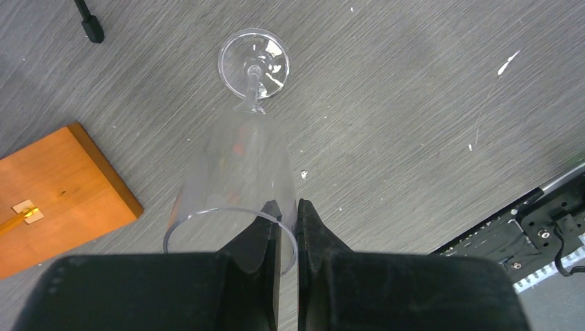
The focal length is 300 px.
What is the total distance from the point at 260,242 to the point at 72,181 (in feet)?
1.050

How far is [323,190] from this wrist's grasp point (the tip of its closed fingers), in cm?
19.9

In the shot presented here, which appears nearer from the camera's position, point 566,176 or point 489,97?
point 489,97

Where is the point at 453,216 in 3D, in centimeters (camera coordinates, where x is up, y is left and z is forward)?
(-6.2, -19.6, 36.0)

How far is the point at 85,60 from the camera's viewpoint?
28.7cm

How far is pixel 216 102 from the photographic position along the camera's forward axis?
30.5 cm

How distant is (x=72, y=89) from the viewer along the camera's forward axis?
0.977 ft

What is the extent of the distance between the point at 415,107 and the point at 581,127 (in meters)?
0.184

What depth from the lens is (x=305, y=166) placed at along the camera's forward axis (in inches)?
13.10

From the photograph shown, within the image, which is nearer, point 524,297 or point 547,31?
point 547,31

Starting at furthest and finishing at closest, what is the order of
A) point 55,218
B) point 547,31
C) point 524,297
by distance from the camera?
point 524,297
point 55,218
point 547,31

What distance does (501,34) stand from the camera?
28.2 centimetres

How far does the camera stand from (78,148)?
0.301 meters

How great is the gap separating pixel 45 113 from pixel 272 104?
238 mm

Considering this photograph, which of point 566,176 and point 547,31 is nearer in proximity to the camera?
point 547,31

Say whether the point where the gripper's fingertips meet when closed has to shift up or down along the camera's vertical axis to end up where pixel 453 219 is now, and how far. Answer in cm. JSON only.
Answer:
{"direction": "down", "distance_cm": 4.7}

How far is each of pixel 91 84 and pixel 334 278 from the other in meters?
0.345

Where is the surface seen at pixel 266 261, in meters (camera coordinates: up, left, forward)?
(-0.024, 0.007, 0.076)

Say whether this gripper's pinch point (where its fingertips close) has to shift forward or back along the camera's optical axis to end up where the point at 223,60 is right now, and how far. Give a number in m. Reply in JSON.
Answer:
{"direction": "forward", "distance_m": 0.138}

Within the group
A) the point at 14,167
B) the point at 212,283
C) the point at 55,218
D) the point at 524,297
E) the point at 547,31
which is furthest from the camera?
the point at 524,297

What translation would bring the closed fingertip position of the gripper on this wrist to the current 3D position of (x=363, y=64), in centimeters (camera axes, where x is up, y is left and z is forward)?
(11.8, -7.3, 14.2)

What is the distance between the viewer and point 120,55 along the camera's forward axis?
28.6cm

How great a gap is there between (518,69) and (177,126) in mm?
352

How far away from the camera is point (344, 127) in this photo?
0.316 meters

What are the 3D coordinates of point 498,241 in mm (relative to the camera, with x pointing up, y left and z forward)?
(-94, -260, 372)

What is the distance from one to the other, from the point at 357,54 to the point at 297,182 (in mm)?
148

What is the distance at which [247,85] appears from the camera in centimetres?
29.7
